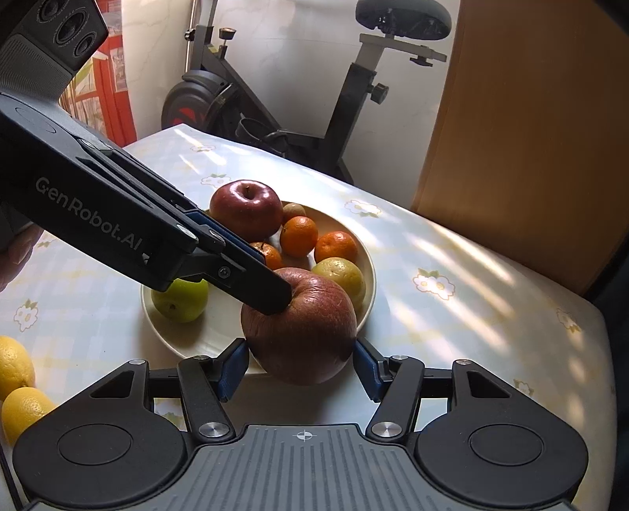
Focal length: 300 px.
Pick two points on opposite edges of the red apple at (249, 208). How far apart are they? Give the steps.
True size ~ 6.8 cm
Edge pixels: (219, 187), (279, 229)
Apparent size = sqrt((279 - 219)**2 + (229 - 187)**2) = 73 px
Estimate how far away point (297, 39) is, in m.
0.828
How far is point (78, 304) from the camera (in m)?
0.228
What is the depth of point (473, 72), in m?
0.234
